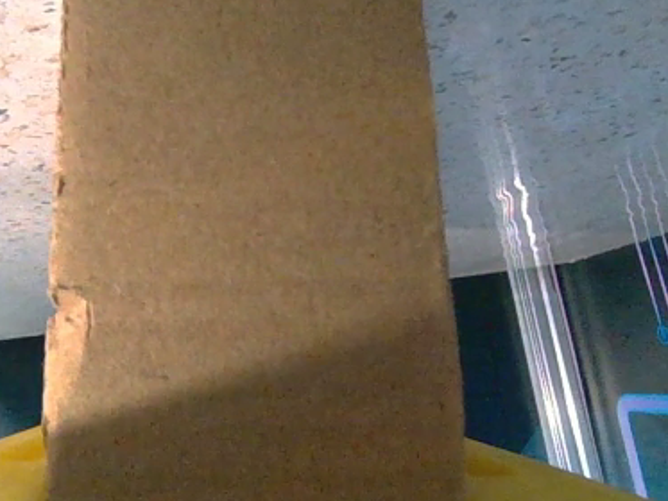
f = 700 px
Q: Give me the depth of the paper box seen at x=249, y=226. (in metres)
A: About 0.07 metres.
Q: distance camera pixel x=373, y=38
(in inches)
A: Roughly 3 inches from the viewpoint.
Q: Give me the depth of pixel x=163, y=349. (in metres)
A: It's roughly 0.07 metres from the lens.
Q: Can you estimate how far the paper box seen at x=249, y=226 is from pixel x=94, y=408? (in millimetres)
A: It's about 23 millimetres.
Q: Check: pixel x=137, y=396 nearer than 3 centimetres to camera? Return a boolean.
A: false
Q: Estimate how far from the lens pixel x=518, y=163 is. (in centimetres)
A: Close to 27 centimetres.
